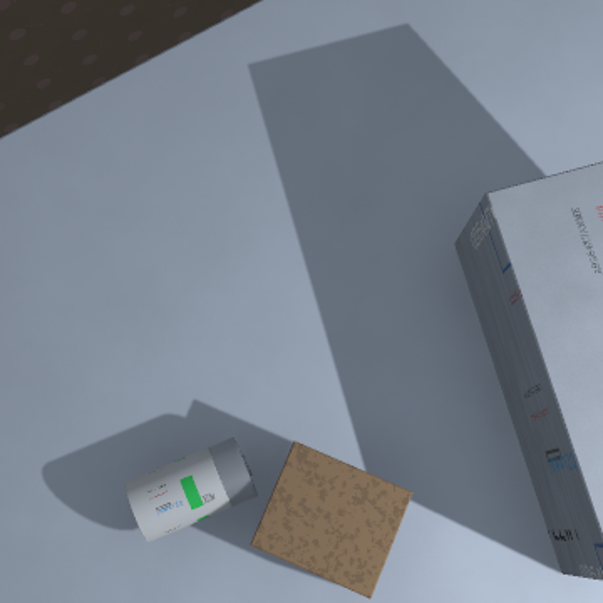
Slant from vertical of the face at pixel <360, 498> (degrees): 90
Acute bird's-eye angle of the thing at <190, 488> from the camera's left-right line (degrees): 23
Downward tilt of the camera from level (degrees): 77
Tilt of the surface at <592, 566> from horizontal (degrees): 90
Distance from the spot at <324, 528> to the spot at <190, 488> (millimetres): 70
